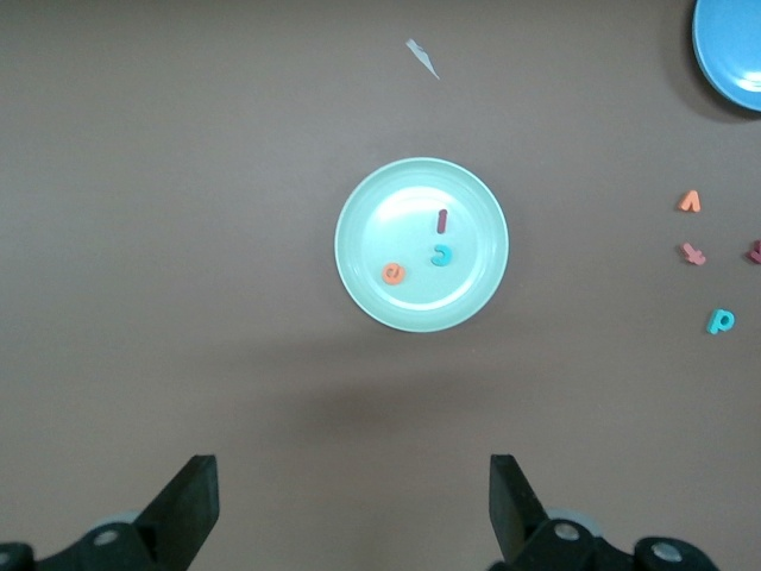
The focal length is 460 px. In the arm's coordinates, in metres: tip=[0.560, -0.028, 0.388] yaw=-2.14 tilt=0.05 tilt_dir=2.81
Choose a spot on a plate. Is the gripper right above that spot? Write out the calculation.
Plate: at (421, 231)
Spot straight below the gripper: (371, 299)
Gap right in the image: about 0.061 m
Gap up in the image: about 0.078 m
Image right, in the arm's axes = (cos(yaw), sin(yaw)) = (cos(-2.14), sin(-2.14)) = (-0.539, -0.842)
Image up, in the arm's axes = (-sin(yaw), cos(yaw)) = (0.842, -0.539)
Move = gap right * image right + gap up * image up = 0.061 * (-0.539, -0.842) + 0.078 * (0.842, -0.539) = (0.033, -0.093) m
New position = tip + move = (0.560, -0.028) + (0.033, -0.093) = (0.593, -0.121) m
Distance to move = sqrt(0.033^2 + (-0.093)^2) = 0.099 m
Lined up (within 0.02 m)? 0.099 >= 0.02, so no
